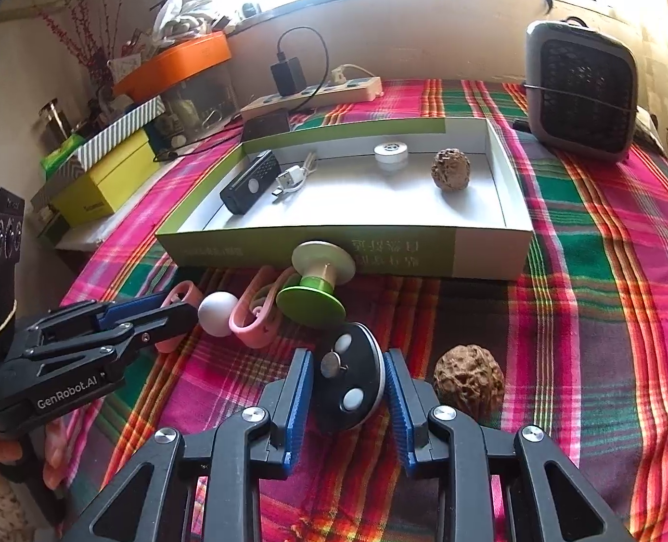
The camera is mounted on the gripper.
**What's the distance to the point at (346, 155) from the camera position?
Options: 26.4 centimeters | 18.8 centimeters**
26.4 centimeters

**So how far is the point at (346, 155) from the point at (458, 372)?
Options: 5.9 centimeters | 22.5 centimeters | 44.0 centimeters | 11.6 centimeters**
22.5 centimeters

**Where along the depth axis is the point at (147, 305), counting from the camera?
Options: 77.8 centimeters | 7.8 centimeters | 36.1 centimeters | 16.7 centimeters**
16.7 centimeters

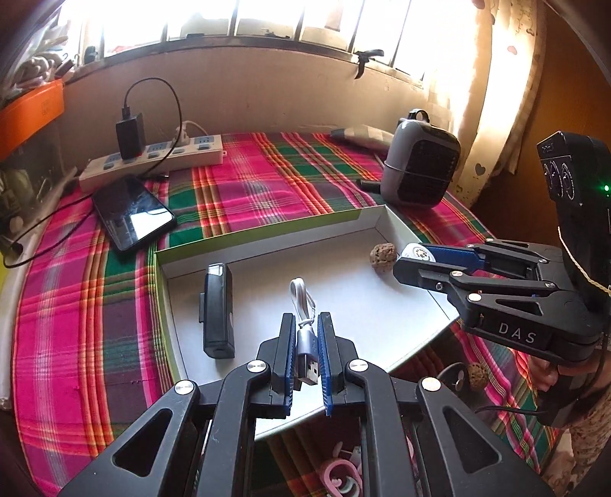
**What's the distance to the point at (121, 257) from the camera position?
Options: 28.7 centimeters | 18.4 centimeters | 44.7 centimeters | 69.6 centimeters**
18.4 centimeters

**So how far is the point at (122, 292) from the point at (263, 244)?
Options: 14.1 centimeters | 6.5 centimeters**
14.1 centimeters

**Where along the depth axis is the point at (263, 244), counting from the camera?
Options: 43.1 centimeters | 21.0 centimeters | 88.5 centimeters**
21.0 centimeters

